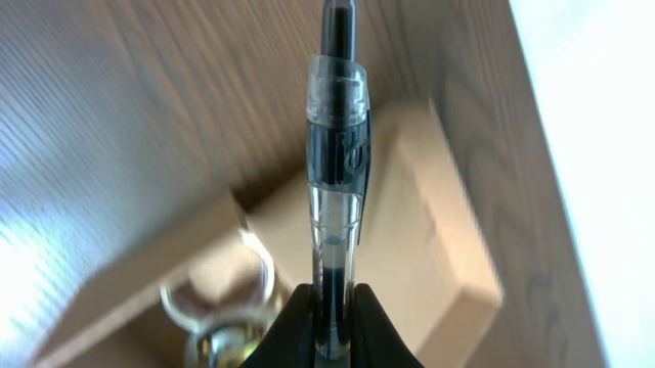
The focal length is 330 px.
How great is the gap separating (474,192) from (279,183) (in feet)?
0.773

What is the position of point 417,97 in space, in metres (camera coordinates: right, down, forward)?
(0.088, -0.088, 0.335)

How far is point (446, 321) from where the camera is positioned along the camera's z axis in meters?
0.302

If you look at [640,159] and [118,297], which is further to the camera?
[640,159]

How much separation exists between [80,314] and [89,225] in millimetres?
78

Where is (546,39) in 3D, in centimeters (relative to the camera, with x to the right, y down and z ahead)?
(23.0, -15.5, 35.0)

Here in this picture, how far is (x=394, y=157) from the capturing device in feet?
0.861

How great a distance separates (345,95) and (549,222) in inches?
19.74

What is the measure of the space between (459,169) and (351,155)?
1.105ft

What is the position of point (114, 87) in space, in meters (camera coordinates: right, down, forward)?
(-0.156, -0.071, 0.239)

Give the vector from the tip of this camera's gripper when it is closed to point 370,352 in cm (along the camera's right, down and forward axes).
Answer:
(0.8, -0.4, -3.6)

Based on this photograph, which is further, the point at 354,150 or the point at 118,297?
the point at 118,297

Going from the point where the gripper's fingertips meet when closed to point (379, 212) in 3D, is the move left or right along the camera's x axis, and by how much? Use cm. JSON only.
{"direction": "right", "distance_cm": 4.0}

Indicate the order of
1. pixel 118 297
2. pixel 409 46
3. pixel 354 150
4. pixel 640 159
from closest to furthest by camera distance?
pixel 354 150 → pixel 118 297 → pixel 409 46 → pixel 640 159

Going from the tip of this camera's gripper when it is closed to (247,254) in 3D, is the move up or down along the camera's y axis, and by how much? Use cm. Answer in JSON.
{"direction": "down", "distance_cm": 3.0}

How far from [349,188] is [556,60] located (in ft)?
1.294

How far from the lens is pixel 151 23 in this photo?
0.781 ft

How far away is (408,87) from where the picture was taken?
0.328m

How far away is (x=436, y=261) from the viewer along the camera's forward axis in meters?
0.300

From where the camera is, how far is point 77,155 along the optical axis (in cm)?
24.0

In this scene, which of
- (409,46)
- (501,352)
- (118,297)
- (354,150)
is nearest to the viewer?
(354,150)

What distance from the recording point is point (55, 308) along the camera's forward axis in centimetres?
25.7

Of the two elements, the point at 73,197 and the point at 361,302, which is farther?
the point at 73,197

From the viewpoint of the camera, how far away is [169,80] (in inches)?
9.86

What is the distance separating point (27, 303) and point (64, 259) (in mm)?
42

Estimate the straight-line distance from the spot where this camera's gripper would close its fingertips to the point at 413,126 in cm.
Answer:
17.7

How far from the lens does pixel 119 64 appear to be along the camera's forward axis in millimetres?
237
